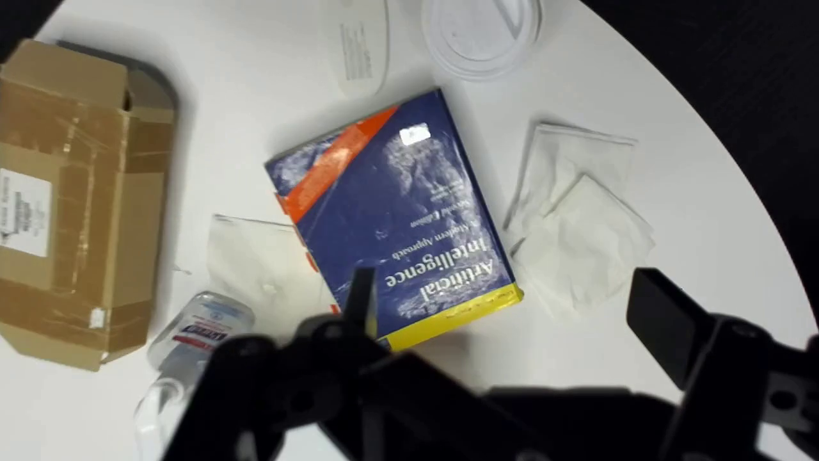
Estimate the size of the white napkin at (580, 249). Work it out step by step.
Physical size: about 13.5 cm
Opposite edges: (539, 299), (621, 202)
Apparent size = sqrt((621 - 539)^2 + (299 - 202)^2) = 127 px
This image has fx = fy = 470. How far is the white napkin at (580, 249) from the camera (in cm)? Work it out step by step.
Distance = focal length * physical size / apparent size = 470 * 13.5 / 127 = 50.0 cm
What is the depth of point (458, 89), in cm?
47.3
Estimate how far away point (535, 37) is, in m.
0.352
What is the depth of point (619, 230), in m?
0.505
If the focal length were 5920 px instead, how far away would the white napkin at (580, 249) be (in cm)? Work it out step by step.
Distance = focal length * physical size / apparent size = 5920 * 13.5 / 127 = 629.3 cm
